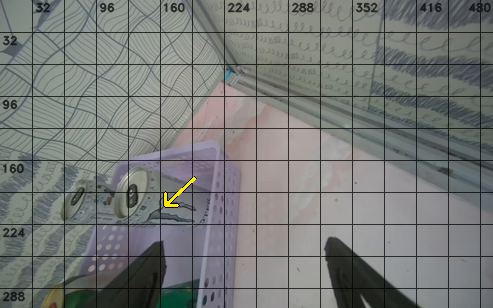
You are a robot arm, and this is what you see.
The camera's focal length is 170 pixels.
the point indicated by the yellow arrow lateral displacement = 0.09m left.
